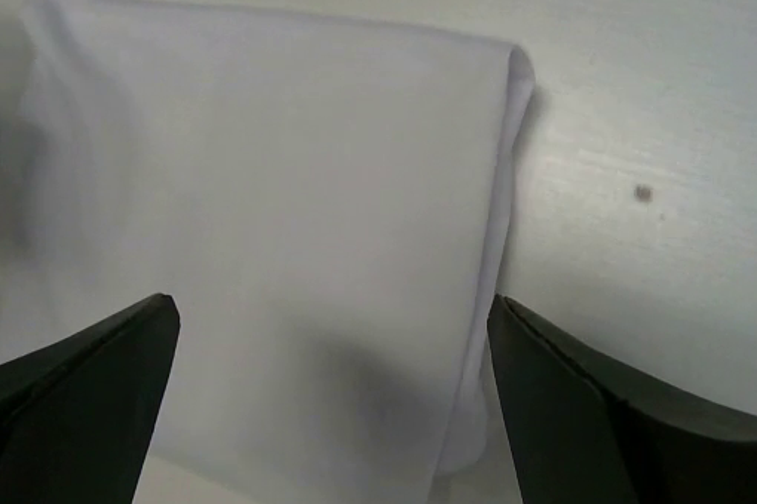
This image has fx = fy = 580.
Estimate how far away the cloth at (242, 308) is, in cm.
27.9
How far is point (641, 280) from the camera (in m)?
0.217
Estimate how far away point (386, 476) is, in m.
0.253
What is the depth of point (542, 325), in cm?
12.1
